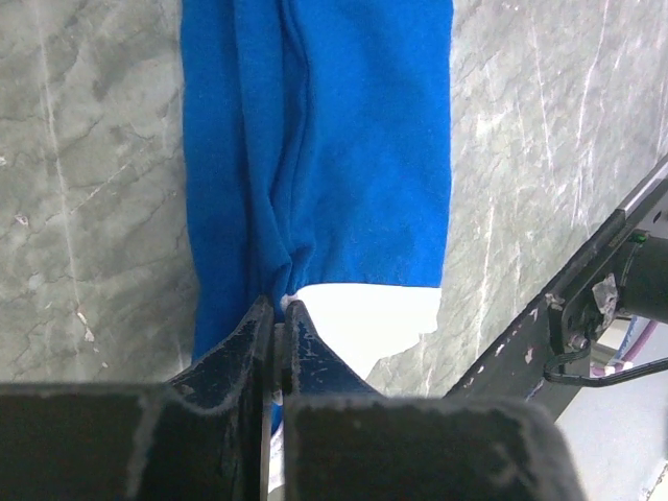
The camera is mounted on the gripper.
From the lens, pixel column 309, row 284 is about 16.4 cm away.
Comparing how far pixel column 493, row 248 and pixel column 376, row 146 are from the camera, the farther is pixel column 493, row 248.
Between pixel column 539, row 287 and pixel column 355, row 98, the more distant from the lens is pixel column 539, row 287.
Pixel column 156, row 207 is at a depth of 13.2 cm.
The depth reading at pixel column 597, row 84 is 29.5 cm.
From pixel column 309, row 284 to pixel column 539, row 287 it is 20.2 cm.
